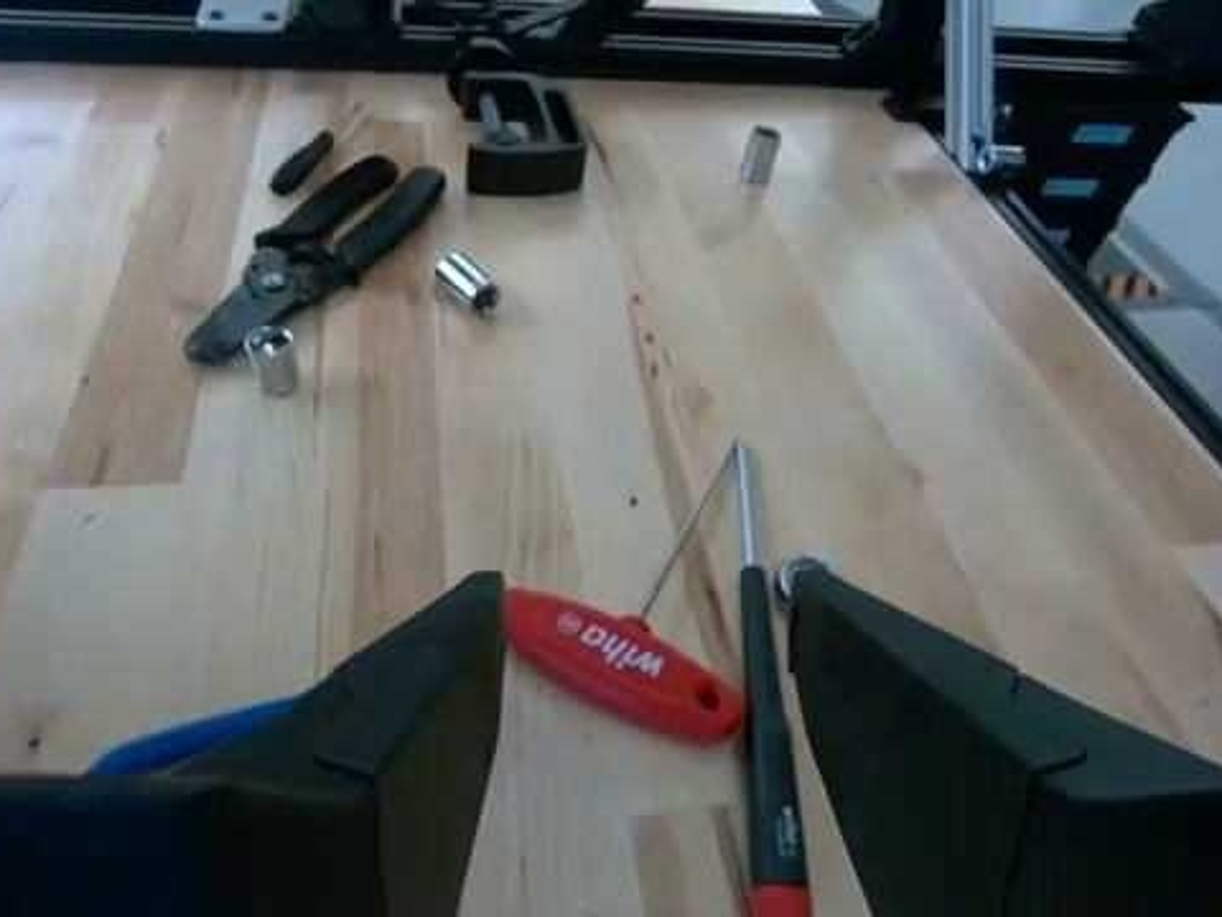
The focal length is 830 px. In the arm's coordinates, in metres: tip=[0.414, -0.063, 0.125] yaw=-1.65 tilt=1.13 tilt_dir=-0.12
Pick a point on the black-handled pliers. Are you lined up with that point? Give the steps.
Black-handled pliers: at (299, 271)
Where the gripper would land if it went straight down: (585, 915)
Gap right in the image ≈ -0.125 m
Gap up in the image ≈ 0.244 m
Image right, in the arm's axes = (cos(yaw), sin(yaw)) = (cos(-1.65), sin(-1.65)) = (-0.079, -0.997)
Image up, in the arm's axes = (-sin(yaw), cos(yaw)) = (0.997, -0.079)
Move = gap right * image right + gap up * image up = -0.125 * (-0.079, -0.997) + 0.244 * (0.997, -0.079) = (0.253, 0.105) m
New position = tip + move = (0.414, -0.063) + (0.253, 0.105) = (0.667, 0.042) m
Distance to move = sqrt(0.253^2 + 0.105^2) = 0.274 m
Lined up (within 0.02 m)? 0.274 >= 0.02, so no
